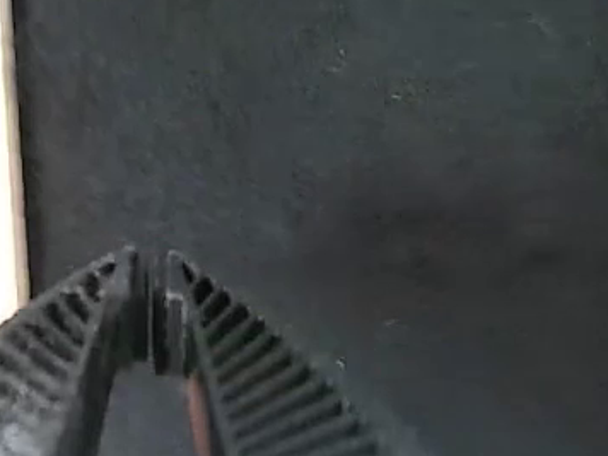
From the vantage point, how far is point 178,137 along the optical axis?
0.597 ft

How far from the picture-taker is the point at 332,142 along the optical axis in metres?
0.181

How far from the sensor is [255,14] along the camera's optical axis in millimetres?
186

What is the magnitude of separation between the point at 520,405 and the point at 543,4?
89mm

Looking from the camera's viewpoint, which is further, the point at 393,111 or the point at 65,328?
the point at 393,111

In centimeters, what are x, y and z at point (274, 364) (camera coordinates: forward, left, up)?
(10.3, 0.4, -1.7)

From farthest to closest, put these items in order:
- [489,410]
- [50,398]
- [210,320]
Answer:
[489,410] > [210,320] > [50,398]

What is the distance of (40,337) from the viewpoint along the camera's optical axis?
102 millimetres

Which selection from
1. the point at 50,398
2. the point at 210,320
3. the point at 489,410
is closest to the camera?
the point at 50,398

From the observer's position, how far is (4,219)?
177 millimetres

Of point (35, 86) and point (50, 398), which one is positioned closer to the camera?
point (50, 398)

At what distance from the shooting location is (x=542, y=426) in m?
0.172

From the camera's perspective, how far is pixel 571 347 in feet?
0.572

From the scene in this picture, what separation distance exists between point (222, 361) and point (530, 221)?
3.80 inches

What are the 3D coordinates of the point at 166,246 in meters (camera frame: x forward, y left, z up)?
(0.179, 0.032, -0.005)

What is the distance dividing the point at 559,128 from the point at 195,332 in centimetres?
10.7

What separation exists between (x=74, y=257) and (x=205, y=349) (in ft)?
0.279

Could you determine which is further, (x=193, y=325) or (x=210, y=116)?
(x=210, y=116)

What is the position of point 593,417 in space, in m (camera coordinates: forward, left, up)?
(0.172, -0.058, -0.038)

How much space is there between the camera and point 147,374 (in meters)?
0.175

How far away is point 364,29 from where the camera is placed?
0.185m

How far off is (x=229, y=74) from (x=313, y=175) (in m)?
0.032

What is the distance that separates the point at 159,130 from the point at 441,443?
0.092 metres
